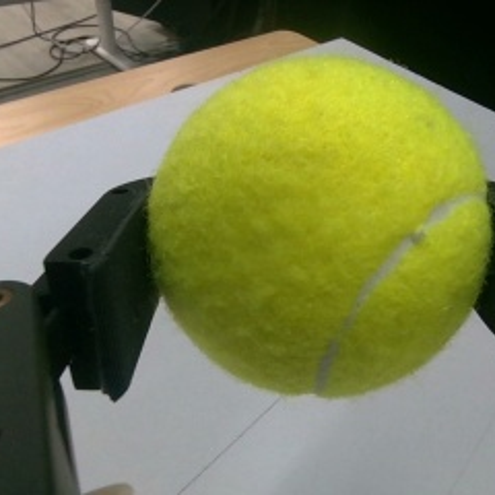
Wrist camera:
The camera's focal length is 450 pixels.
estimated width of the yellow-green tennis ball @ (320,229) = 5.4 cm.
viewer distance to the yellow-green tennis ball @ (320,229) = 5.8 cm.
